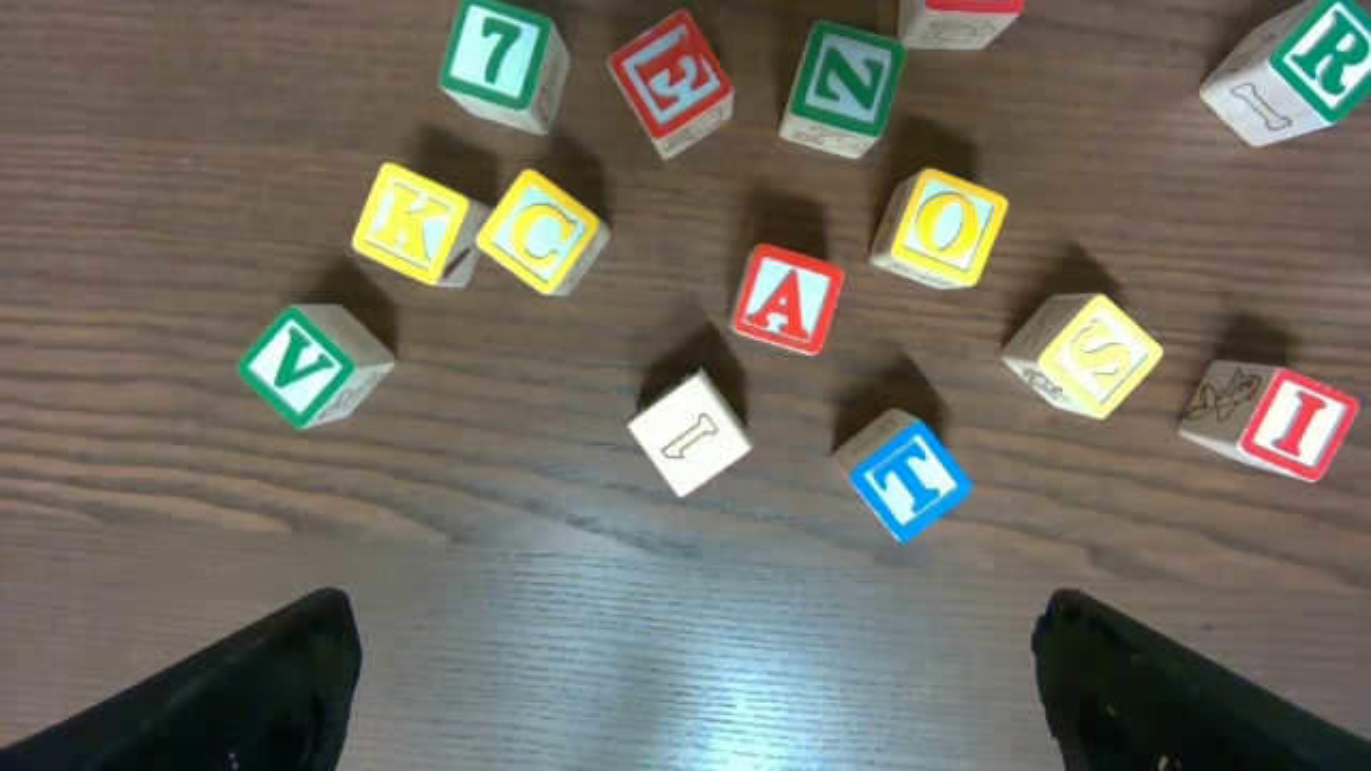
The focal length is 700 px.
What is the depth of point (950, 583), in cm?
25.9
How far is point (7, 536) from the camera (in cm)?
26.3
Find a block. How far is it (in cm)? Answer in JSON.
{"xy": [315, 363], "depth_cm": 22.3}
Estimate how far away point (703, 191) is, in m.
0.24
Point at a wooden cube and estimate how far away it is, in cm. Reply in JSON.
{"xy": [1264, 416], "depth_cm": 22.0}
